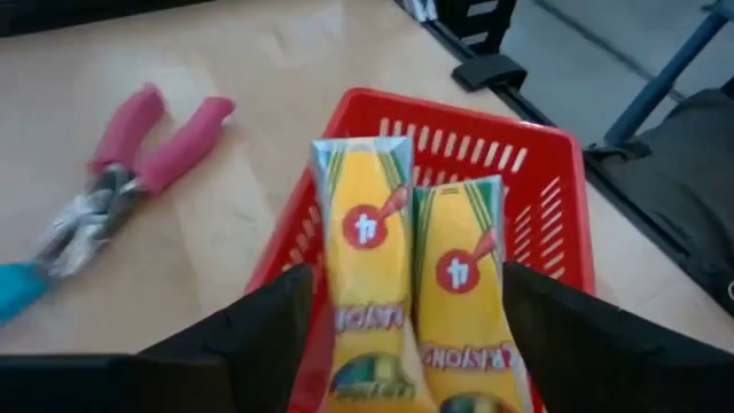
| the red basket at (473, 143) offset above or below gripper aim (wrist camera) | Up: 0.023m |
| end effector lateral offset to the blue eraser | Left: 0.167m |
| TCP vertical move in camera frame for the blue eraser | Down |
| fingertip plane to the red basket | 0.089m |
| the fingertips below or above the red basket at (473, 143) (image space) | Below |
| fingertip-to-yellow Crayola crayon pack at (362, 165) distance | 0.039m |
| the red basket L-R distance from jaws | Right: 0.041m |
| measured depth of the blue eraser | 0.167m |
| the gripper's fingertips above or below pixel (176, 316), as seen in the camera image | Above |
